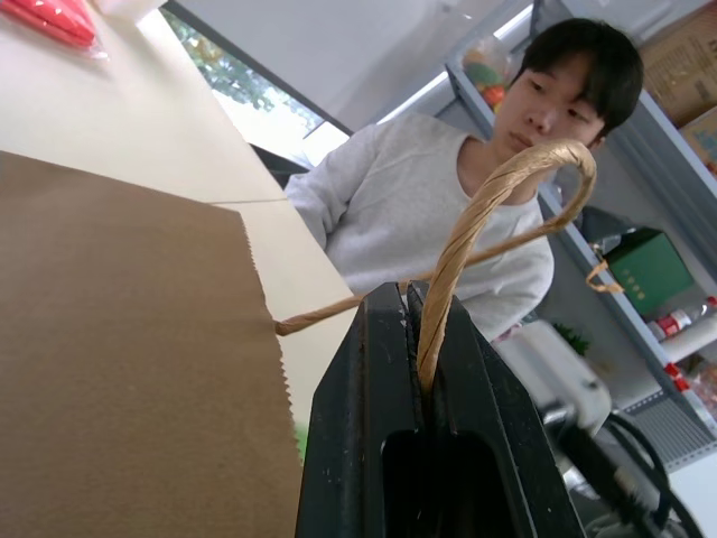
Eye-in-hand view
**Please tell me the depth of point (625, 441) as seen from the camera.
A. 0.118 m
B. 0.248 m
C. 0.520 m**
B.

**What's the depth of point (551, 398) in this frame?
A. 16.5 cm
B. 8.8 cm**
A.

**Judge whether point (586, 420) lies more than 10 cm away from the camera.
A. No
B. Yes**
B.

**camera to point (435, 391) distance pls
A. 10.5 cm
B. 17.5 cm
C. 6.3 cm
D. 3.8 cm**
C.

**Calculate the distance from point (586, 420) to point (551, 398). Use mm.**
14 mm

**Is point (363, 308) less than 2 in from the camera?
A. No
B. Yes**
A.

